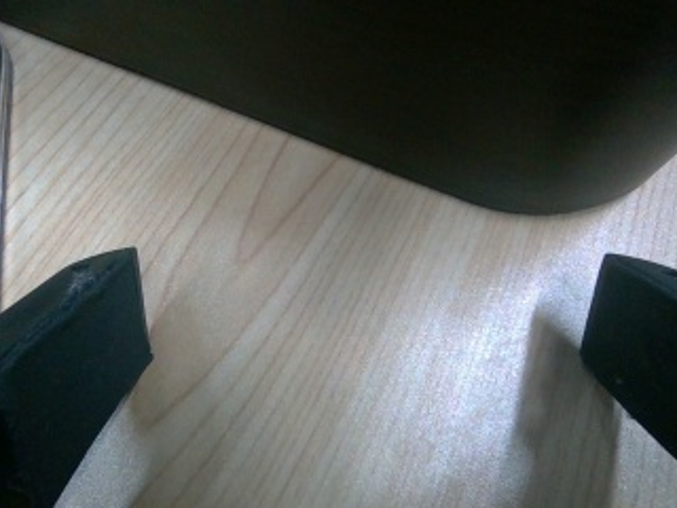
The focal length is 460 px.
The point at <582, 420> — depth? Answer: 9.2 centimeters
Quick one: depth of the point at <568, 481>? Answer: 8.7 centimeters
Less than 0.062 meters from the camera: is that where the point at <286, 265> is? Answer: no
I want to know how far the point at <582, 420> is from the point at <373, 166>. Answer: 7.1 centimeters
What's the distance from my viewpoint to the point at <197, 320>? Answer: 9.7 centimeters
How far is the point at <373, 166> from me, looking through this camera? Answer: 11.5 centimeters
